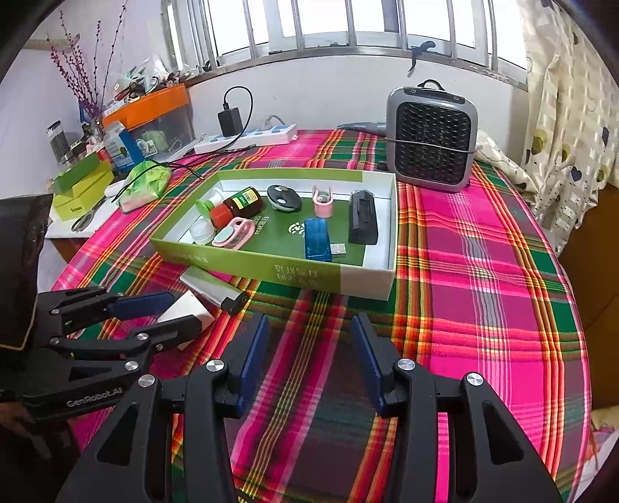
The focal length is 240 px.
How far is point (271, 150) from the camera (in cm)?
43.1
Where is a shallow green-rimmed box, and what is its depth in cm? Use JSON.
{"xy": [368, 273], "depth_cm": 15.5}
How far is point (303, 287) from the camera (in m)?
0.19
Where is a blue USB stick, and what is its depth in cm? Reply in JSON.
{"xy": [317, 233], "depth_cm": 21.2}
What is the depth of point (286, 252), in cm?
22.1
